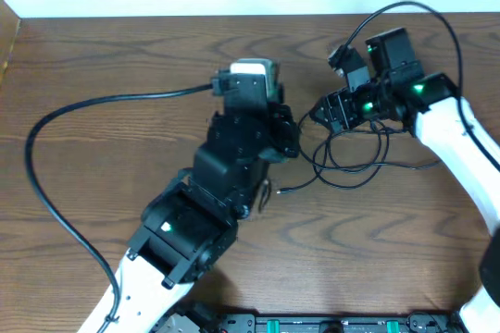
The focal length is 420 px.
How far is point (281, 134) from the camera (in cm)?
50.3
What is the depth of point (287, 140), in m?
0.51
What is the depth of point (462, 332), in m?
0.69
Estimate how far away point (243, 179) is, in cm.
40.9
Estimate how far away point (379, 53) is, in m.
0.62
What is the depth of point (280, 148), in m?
0.52
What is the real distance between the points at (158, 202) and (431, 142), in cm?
34.5
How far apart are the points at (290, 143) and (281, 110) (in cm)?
4.3
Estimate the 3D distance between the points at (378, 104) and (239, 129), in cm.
33.0
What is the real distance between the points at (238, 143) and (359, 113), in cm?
35.7
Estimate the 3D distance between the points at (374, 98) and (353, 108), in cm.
4.5
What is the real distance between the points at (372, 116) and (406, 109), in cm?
12.4
